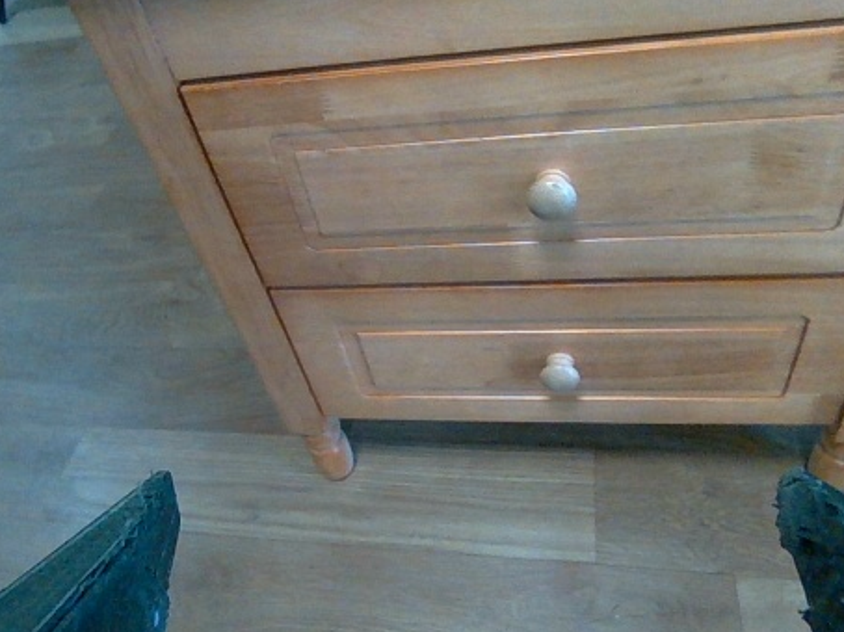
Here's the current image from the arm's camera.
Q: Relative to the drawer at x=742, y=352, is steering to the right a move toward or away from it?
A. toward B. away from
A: A. toward
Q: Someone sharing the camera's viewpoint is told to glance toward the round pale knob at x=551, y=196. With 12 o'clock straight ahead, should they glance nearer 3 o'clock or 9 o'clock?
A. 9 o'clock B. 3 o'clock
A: B. 3 o'clock
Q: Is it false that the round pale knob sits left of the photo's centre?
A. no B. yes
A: B. yes
